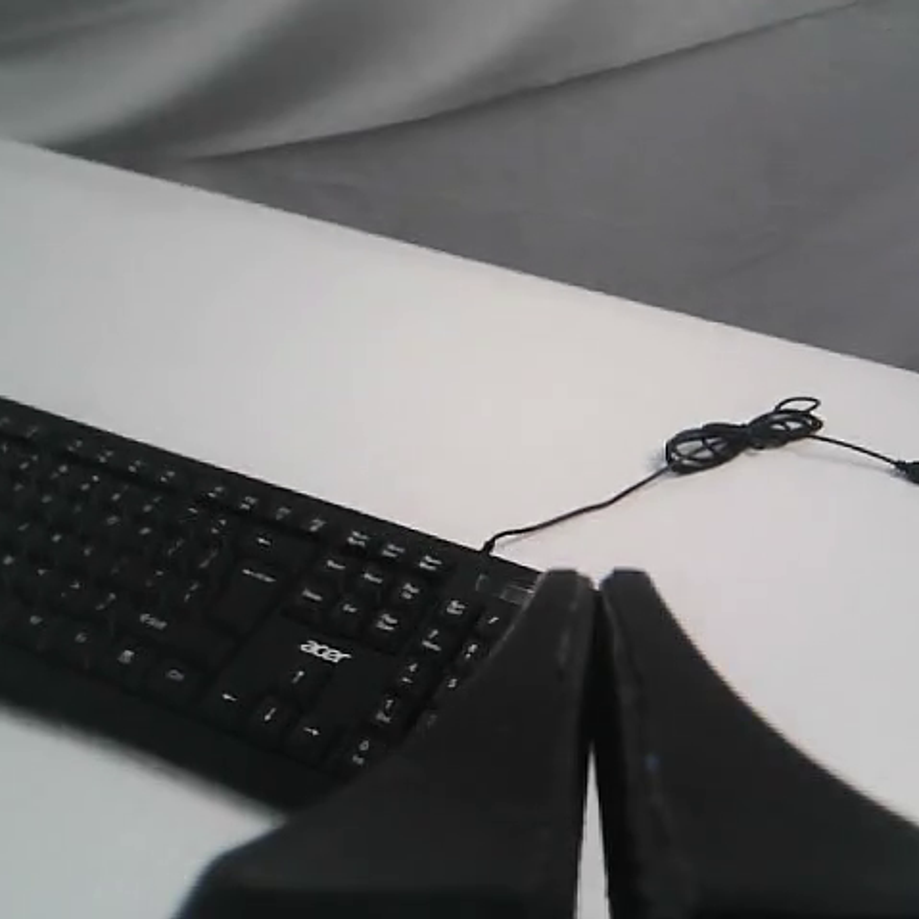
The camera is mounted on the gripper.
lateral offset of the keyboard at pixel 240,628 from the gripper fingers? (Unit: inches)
Should be 5.6 in left.
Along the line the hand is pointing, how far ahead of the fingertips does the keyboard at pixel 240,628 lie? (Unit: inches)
9.8 in or so.
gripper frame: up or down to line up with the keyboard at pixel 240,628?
The gripper should go down.
